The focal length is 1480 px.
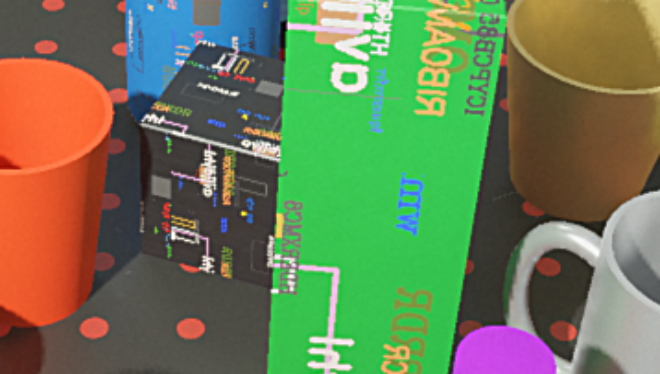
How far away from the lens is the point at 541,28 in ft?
2.306

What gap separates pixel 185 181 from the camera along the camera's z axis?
0.626 metres

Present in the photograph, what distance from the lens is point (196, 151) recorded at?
2.014 feet

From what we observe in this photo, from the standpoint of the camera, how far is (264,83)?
0.640 m
